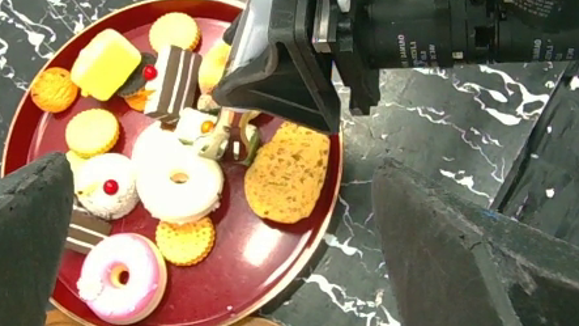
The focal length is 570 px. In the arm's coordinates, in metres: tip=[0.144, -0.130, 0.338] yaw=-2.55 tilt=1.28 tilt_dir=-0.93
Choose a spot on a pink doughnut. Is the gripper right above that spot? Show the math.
Pink doughnut: pixel (122, 283)
Where the gripper would land: (292, 273)
Gap right in the image ≈ -0.138 m
Gap up in the image ≈ -0.005 m
Image right, in the arm's axes = (cos(yaw), sin(yaw)) = (cos(-2.55), sin(-2.55)) = (-0.830, -0.558)
Image up, in the arm's axes = (-sin(yaw), cos(yaw)) = (0.558, -0.830)
Move = gap right × image right + gap up × image up = -0.138 × (-0.830, -0.558) + (-0.005) × (0.558, -0.830) = (0.112, 0.081) m
Target = tip + move = (0.144, -0.130) + (0.112, 0.081) = (0.256, -0.049) m
Distance to move = √(0.112² + 0.081²) = 0.138 m
Lined up (within 0.02 m)? 0.138 ≥ 0.02, so no
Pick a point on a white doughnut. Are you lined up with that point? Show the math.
White doughnut: pixel (106, 195)
Where the gripper would land: (292, 273)
Gap right in the image ≈ -0.148 m
Gap up in the image ≈ 0.062 m
Image right, in the arm's axes = (cos(yaw), sin(yaw)) = (cos(-2.55), sin(-2.55)) = (-0.830, -0.558)
Image up, in the arm's axes = (-sin(yaw), cos(yaw)) = (0.558, -0.830)
Move = gap right × image right + gap up × image up = -0.148 × (-0.830, -0.558) + 0.062 × (0.558, -0.830) = (0.157, 0.031) m
Target = tip + move = (0.144, -0.130) + (0.157, 0.031) = (0.301, -0.099) m
Distance to move = √(0.157² + 0.031²) = 0.160 m
Lined up (within 0.02 m)? 0.160 ≥ 0.02, so no
